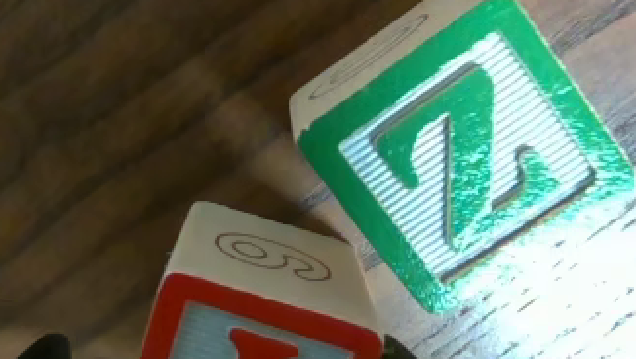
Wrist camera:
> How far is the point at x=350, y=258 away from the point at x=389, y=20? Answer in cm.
3.9 cm.
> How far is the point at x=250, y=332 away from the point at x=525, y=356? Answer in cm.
6.0 cm.
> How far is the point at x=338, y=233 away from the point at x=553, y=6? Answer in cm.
5.0 cm.
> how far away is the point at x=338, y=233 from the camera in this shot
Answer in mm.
112 mm.
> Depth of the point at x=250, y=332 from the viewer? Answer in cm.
8.2 cm.
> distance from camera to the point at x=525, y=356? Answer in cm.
12.1 cm.
